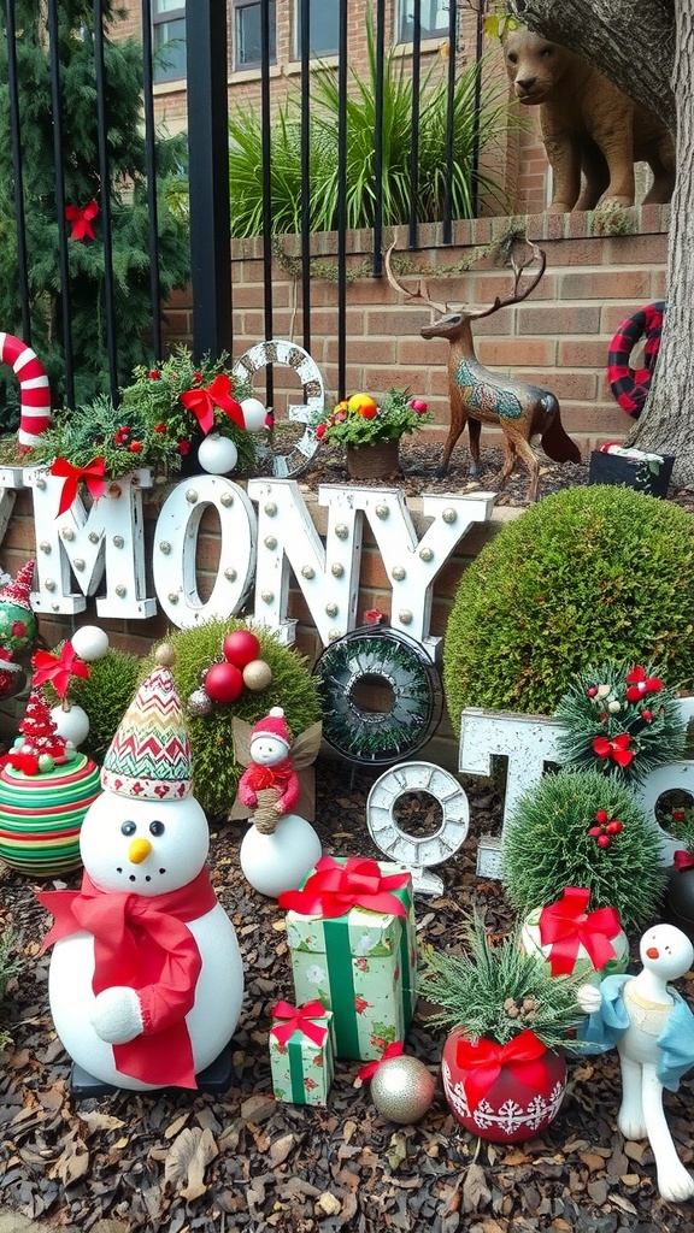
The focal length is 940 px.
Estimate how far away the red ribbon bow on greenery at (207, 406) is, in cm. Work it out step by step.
Edges: (222, 373), (242, 429)
Real size: about 19.4 cm
Size in the image = sqrt((242 - 222)^2 + (429 - 373)^2) = 59 px
Depth = focal length * real size / size in the image = 940 * 19.4 / 59 = 309.1 cm
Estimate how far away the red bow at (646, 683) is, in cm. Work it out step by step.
Edges: (635, 665), (635, 703)
Real size: about 8.6 cm
Size in the image = 703 - 665 = 38 px
Depth = focal length * real size / size in the image = 940 * 8.6 / 38 = 212.7 cm
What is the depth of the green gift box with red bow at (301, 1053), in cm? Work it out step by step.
Edges: (313, 1000), (313, 1107)
Real size: about 20.2 cm
Size in the image = 1107 - 1000 = 107 px
Depth = focal length * real size / size in the image = 940 * 20.2 / 107 = 177.5 cm
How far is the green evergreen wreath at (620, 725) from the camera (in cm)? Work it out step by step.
Edges: (556, 725), (686, 725)
Real size: about 30.3 cm
Size in the image = 686 - 556 = 130 px
Depth = focal length * real size / size in the image = 940 * 30.3 / 130 = 219.1 cm
